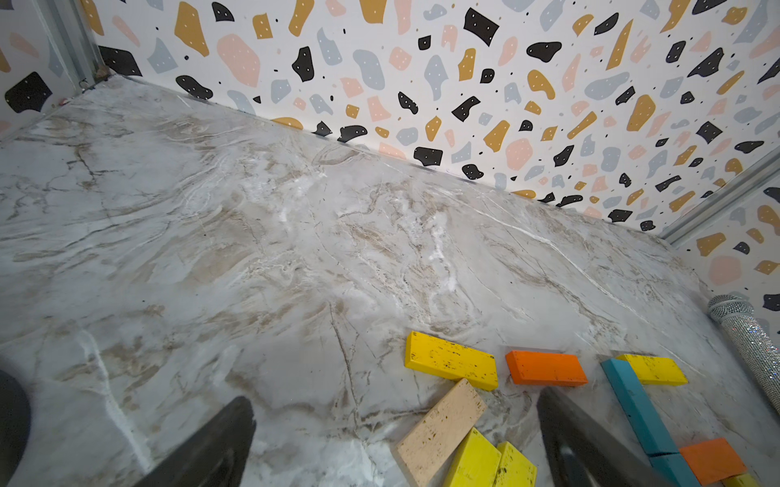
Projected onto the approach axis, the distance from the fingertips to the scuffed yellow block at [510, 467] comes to 0.06 m.
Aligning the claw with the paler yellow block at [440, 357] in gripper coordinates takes 0.05 m to the right and 0.11 m down.
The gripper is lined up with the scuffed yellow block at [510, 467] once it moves 0.10 m to the right and 0.15 m down.
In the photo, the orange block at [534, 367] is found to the right of the gripper.
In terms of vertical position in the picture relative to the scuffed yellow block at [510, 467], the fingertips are further up.
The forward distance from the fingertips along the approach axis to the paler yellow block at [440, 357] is 0.12 m.
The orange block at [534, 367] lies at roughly 0.28 m from the camera.
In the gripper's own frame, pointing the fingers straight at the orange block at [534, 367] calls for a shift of 0.15 m to the right and 0.14 m down.
